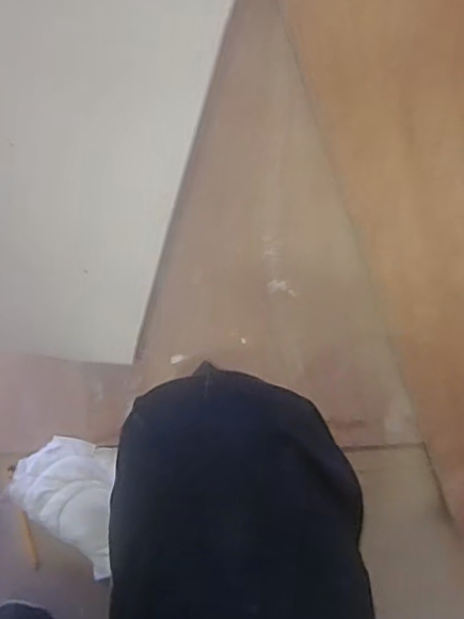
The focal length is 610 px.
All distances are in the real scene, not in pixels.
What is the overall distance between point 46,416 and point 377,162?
0.452 metres

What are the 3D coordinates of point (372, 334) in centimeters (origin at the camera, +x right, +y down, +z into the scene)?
(14.8, 2.7, 68.9)

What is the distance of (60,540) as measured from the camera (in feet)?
2.188

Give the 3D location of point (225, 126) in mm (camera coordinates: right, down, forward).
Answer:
(-10, -199, 670)

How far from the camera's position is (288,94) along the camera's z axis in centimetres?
67.9

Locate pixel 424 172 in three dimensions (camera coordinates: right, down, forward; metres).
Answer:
(0.197, -0.144, 0.677)

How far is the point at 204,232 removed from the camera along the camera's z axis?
67.8cm

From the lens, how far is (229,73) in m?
0.670

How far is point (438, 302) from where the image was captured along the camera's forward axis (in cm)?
68.6

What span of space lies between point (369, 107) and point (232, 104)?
146 mm

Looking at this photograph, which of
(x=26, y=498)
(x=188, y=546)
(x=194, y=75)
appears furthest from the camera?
(x=26, y=498)

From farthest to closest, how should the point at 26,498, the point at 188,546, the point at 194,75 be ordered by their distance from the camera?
the point at 26,498
the point at 194,75
the point at 188,546

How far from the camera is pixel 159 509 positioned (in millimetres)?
357

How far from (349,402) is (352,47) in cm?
38.5

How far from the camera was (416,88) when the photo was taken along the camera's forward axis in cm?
68.2

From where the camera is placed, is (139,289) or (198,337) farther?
(198,337)

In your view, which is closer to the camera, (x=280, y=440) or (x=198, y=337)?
(x=280, y=440)

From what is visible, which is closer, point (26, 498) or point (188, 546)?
point (188, 546)

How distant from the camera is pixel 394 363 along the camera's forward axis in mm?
692

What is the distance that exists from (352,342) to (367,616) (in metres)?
0.327

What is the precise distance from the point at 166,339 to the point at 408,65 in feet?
1.276

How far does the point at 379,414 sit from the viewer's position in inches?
27.59

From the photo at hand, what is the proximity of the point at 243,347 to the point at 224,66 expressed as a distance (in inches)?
12.14
